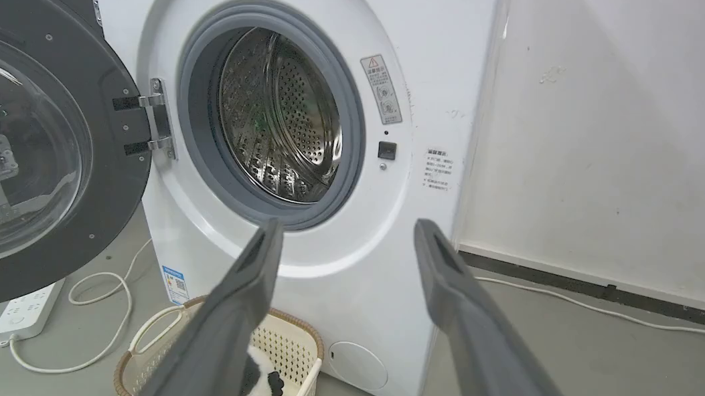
The estimated depth of the white power strip @ (27, 309) from the camera is twenty-nine inches.
From where the picture was taken, the wall @ (615, 139) is about twenty-nine inches away.
From where the picture was taken, the surface at (304, 362) is about twenty-three inches away.
From the white power strip @ (27, 309) to the wall @ (615, 139) it is fifty-seven inches.
The depth of the surface at (175, 192) is twenty-four inches.
